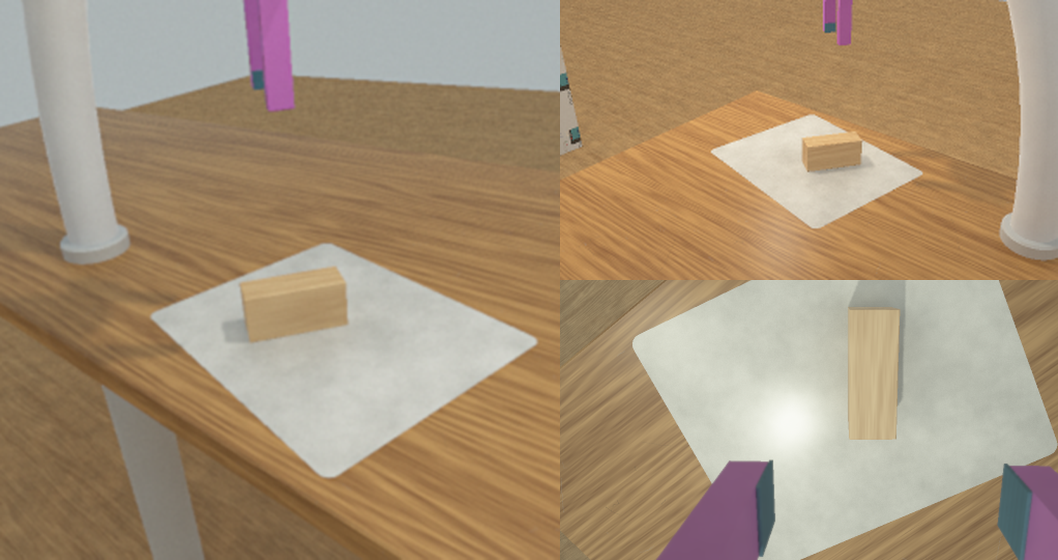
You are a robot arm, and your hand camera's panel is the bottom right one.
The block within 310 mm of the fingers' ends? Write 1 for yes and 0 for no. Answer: 1
